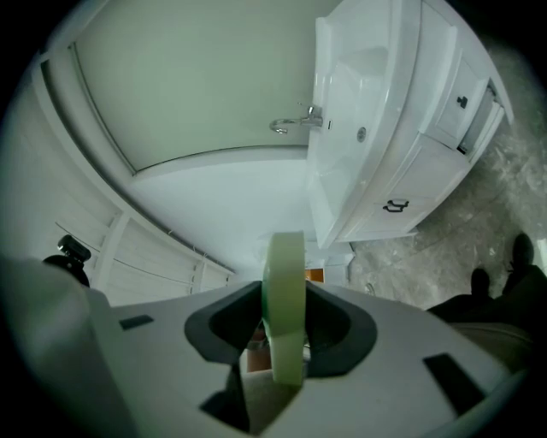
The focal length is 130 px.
lens-to-surface at x=190, y=171 distance (mm)	843
the sink seen at x=359, y=112 vs the surface at x=222, y=151 nearer camera	sink seen at x=359, y=112
camera range to the surface at x=231, y=200 (mm)	1136
